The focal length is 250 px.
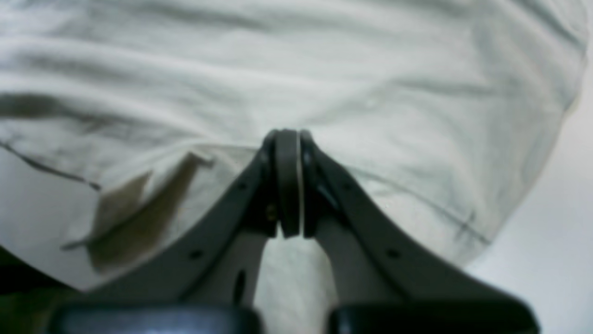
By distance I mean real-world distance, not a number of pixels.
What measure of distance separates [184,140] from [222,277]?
0.121 metres

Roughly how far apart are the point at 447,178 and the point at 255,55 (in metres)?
0.142

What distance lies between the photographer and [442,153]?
0.155 m

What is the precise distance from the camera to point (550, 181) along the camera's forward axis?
152 millimetres

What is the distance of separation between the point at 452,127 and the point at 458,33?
0.063 metres

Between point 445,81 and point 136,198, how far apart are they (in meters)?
0.204

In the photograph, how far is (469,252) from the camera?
0.150 m

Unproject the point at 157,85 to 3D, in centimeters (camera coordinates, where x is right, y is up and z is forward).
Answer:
(-8.9, 5.3, 16.2)

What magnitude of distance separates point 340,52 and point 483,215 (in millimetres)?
133

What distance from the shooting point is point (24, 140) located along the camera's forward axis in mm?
161

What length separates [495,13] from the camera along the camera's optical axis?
165 millimetres

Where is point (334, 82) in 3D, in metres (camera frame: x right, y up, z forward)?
(0.023, 0.054, 0.161)

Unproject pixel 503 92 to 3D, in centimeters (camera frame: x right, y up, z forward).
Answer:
(13.1, 4.8, 16.0)

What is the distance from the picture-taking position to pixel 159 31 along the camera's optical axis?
0.166 m

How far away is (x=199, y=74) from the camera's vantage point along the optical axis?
6.37 inches

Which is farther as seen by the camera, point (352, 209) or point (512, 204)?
point (512, 204)

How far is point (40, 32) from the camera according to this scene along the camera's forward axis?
166 millimetres

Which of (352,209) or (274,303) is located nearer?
(352,209)

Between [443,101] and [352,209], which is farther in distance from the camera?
[443,101]

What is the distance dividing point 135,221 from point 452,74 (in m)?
0.217

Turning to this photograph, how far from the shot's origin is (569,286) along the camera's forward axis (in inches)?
5.77
